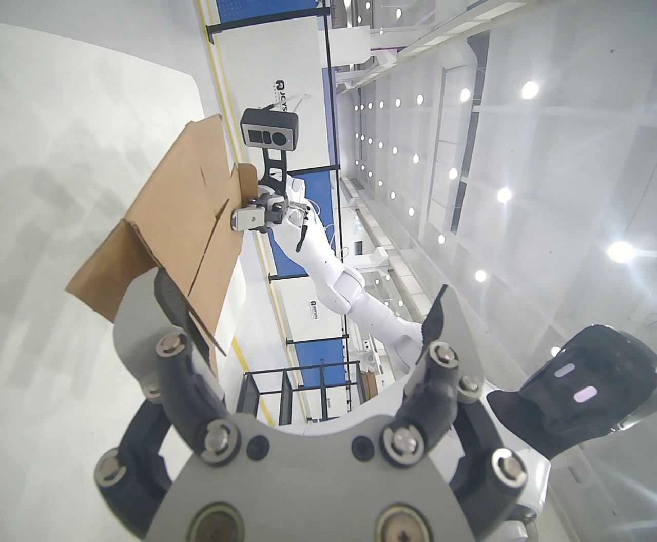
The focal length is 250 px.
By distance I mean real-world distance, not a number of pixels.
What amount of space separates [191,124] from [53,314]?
0.673 feet

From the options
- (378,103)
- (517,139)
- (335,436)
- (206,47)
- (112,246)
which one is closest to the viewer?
(335,436)

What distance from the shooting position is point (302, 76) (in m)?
2.396

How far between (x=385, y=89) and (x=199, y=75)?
5.628 m

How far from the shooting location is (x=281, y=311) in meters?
4.083

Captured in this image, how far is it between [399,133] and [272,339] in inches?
220.90

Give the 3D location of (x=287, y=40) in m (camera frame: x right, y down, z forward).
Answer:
(-0.252, -2.267, 2.249)

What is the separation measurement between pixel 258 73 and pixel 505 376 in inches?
212.42

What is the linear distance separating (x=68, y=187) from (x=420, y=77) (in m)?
6.602

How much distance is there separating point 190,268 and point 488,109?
505.2cm

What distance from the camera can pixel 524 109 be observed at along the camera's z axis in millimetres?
3033

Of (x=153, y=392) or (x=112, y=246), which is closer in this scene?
(x=153, y=392)

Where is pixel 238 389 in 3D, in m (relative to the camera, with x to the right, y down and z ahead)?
(-0.672, 1.020, 2.166)

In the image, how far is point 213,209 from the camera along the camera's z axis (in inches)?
7.78

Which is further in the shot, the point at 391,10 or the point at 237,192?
the point at 391,10

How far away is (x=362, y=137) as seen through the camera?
6.501 meters

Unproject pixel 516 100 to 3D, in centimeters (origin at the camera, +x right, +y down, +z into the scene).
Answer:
(273.5, -235.9, 306.8)

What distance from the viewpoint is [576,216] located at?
268.4 centimetres

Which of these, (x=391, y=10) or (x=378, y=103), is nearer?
(x=391, y=10)

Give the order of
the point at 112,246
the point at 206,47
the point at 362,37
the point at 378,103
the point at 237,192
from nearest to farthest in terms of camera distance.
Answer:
the point at 112,246, the point at 237,192, the point at 206,47, the point at 362,37, the point at 378,103

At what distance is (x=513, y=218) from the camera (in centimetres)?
348.5

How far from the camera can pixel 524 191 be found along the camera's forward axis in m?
3.281

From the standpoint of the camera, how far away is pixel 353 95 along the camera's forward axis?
6099 millimetres
